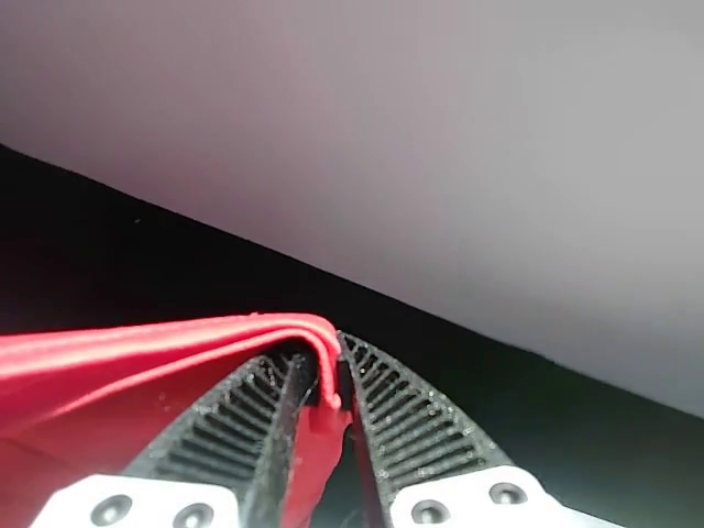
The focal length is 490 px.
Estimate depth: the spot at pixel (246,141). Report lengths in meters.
0.310 m
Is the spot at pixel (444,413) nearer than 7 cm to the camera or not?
No
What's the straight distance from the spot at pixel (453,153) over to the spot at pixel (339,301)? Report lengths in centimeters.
14.4 cm
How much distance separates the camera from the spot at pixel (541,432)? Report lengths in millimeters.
324 mm
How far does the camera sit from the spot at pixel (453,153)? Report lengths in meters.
0.266 m
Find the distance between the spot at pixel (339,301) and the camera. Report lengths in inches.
14.2 in
